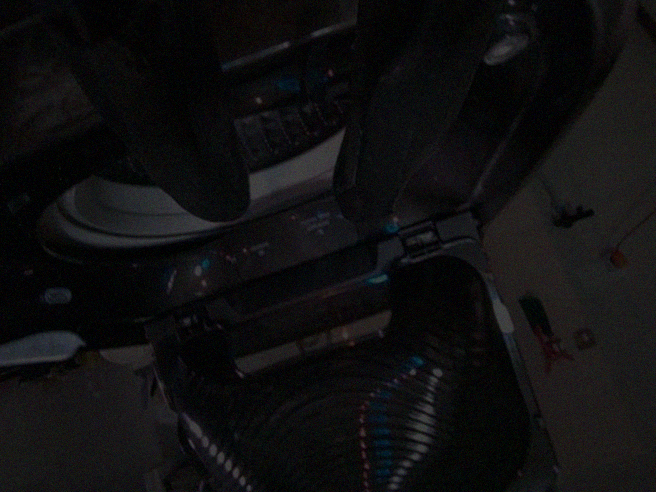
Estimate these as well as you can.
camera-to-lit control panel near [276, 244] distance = 60.3 centimeters
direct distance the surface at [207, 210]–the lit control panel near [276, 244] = 51.3 centimeters
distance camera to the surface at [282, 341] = 59.9 centimeters
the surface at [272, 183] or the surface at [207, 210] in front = the surface at [207, 210]
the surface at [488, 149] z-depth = 39.3 centimeters
